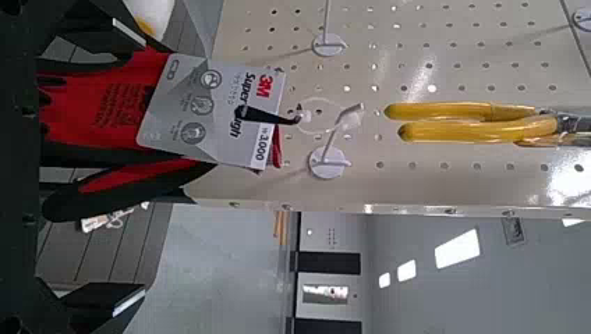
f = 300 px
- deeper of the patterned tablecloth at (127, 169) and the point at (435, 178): no patterned tablecloth in view
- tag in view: yes
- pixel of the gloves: (105, 118)
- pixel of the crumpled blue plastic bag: can't see any crumpled blue plastic bag
